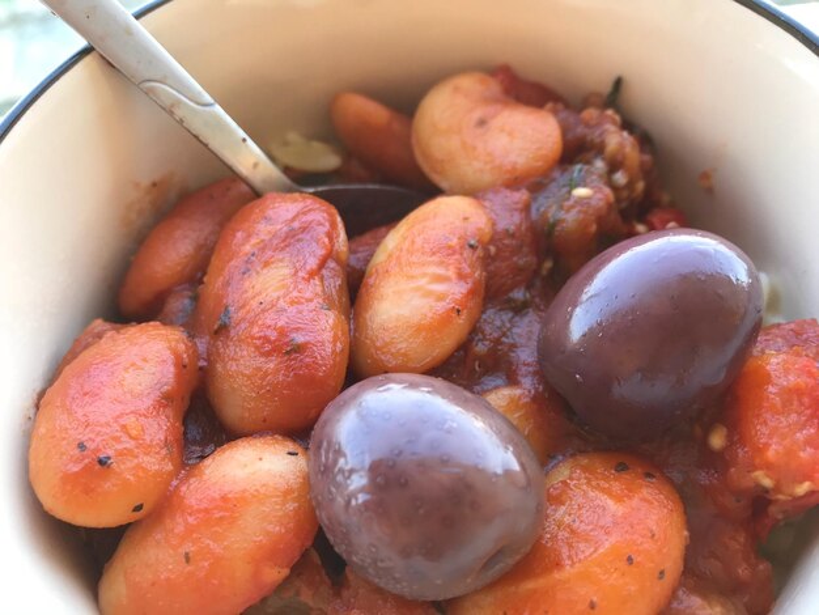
From where this photo was taken, how far away is the purple olive near (423, 484)? -> 12.8 cm
Is the camera more than 30 cm away from the orange-coated bean near (276, 314)? Reply YES or NO. -> NO
Looking at this photo, what's the depth of the spot at (280, 208)? -> 16.3 cm
i need the depth for the spot at (750, 427) -> 14.6 cm
Checking: how far is the spot at (699, 85) from my camera right now? -> 17.4 cm
Please tell me the depth of the spot at (52, 216) as seen from the camera. -> 16.0 cm
